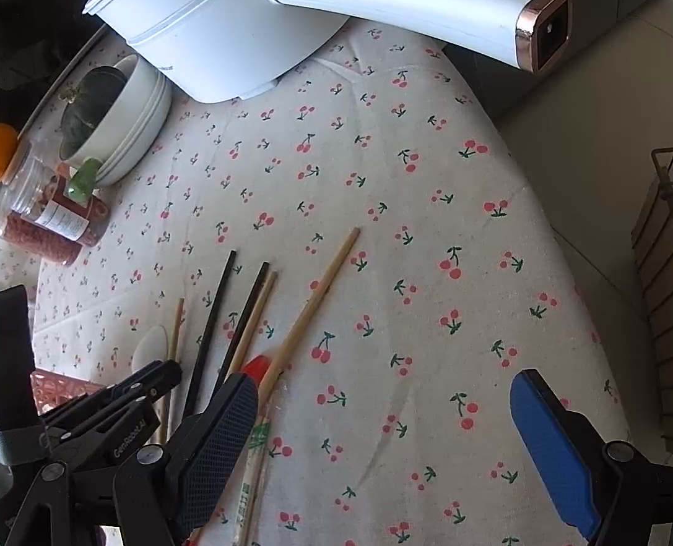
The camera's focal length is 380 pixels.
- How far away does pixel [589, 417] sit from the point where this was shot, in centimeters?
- 13.7 centimeters
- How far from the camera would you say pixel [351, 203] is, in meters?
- 0.239 meters
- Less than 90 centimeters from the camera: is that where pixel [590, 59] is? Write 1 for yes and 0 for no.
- 1
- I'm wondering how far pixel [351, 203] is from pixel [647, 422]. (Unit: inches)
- 16.6 inches
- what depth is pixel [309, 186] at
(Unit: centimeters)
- 26.0 centimeters
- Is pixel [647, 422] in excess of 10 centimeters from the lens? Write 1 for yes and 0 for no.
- 1
